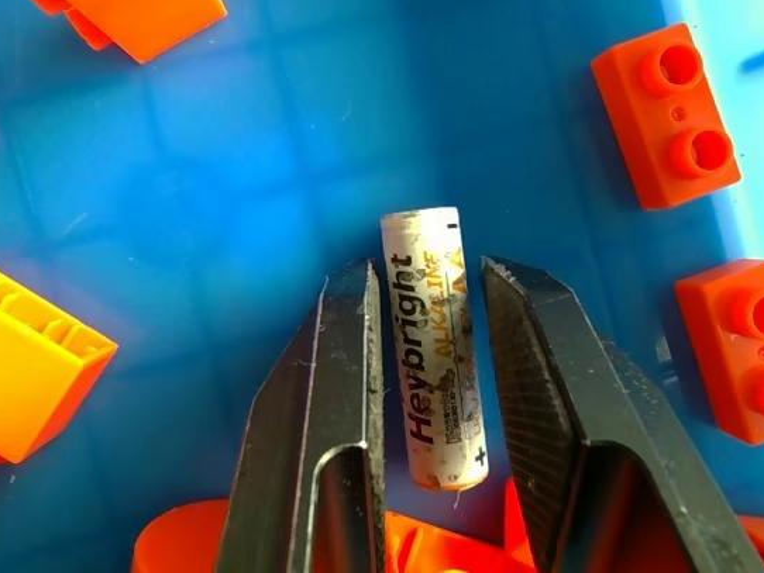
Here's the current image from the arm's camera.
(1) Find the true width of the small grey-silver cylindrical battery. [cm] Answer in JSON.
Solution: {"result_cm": 1.3}
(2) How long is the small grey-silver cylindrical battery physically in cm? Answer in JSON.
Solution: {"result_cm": 4.7}
